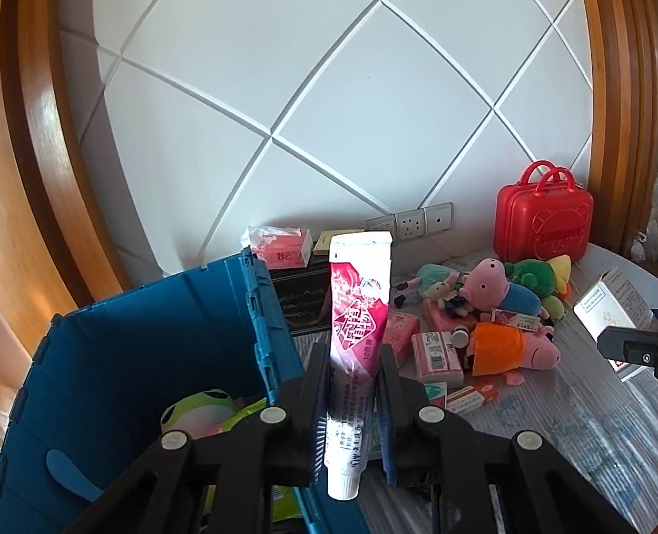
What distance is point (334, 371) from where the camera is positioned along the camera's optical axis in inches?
3.96

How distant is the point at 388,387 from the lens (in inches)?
3.36

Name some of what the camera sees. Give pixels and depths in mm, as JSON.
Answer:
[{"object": "open blue crate", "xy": [139, 336], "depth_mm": 499}, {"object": "green frog", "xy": [202, 407], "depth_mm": 417}]

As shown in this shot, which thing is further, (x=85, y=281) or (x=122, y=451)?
(x=85, y=281)

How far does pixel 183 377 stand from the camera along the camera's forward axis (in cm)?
55.4

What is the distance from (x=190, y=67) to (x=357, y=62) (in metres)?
0.374

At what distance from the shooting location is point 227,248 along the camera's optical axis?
0.783 metres

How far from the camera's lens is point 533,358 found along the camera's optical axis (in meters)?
0.500

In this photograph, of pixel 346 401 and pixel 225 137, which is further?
pixel 225 137

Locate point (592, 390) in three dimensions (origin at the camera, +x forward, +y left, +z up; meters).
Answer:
(0.443, -0.515, -0.243)

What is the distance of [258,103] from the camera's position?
2.088ft

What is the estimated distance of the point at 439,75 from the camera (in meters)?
0.673

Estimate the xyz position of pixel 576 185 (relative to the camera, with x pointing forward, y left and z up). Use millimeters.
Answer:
(689, -684, 231)

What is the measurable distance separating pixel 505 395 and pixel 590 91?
3.598 ft

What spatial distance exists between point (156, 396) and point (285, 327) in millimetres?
410

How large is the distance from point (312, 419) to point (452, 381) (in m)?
0.538

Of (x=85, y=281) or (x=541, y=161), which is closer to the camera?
(x=85, y=281)

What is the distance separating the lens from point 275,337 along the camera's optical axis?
0.330 meters
